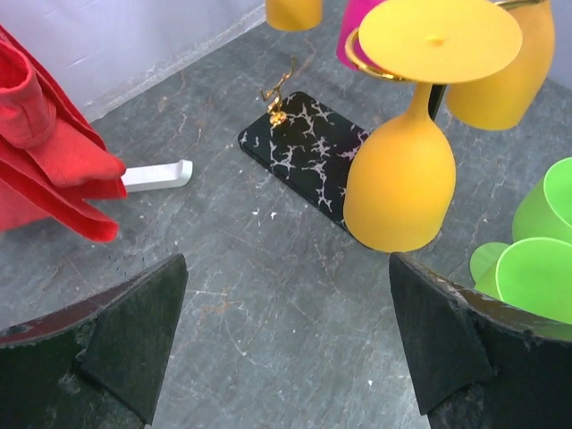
1. Do you know how far the fingertips are from the red cloth at 56,163 (cm)? Just the number.
24.1
